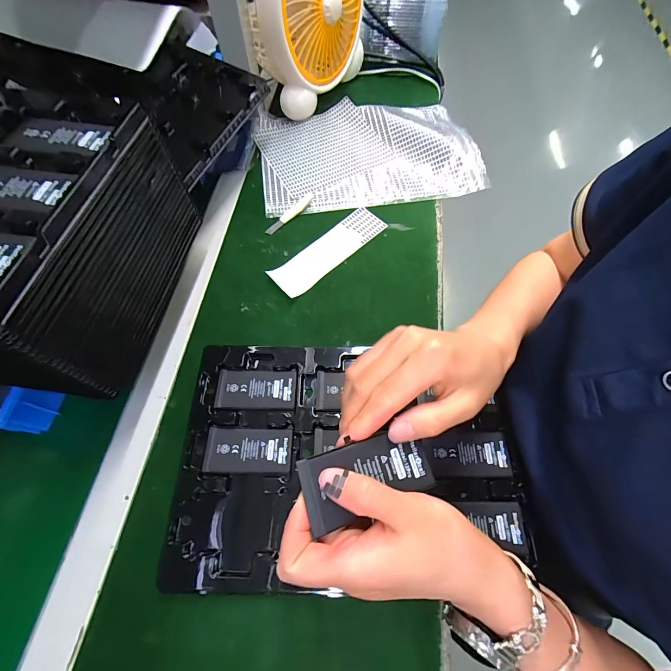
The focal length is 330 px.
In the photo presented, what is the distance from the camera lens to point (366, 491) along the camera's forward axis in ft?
0.627

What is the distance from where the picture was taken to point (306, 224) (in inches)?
18.67

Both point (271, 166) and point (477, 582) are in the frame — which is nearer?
point (477, 582)

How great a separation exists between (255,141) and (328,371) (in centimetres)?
41.4

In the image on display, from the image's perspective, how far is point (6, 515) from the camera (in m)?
0.474

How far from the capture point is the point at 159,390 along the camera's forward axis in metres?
0.364

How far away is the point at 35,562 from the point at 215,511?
14.75 inches

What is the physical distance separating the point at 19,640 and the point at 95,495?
289 mm

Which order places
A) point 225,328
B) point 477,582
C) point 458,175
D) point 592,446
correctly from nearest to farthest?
point 477,582, point 592,446, point 225,328, point 458,175

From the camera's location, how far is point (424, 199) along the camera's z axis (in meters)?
0.494

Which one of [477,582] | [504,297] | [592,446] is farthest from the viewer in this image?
[504,297]

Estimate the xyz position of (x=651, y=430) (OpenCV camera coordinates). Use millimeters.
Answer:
(189, 57, 198)

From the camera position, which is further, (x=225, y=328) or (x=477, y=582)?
(x=225, y=328)

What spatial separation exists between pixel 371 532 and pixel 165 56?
60.5cm

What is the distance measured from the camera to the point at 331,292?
42.1 centimetres

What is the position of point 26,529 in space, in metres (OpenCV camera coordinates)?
(-0.449, 0.282, 0.481)

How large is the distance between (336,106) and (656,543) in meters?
0.668

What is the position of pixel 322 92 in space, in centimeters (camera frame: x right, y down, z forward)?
(-2.2, -42.3, 57.6)

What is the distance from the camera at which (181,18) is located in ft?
1.682

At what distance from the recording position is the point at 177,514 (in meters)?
0.310

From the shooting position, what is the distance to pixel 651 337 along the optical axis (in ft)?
0.672

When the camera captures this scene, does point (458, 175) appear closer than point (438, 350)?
No

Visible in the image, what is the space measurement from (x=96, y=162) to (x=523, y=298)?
39.4 cm
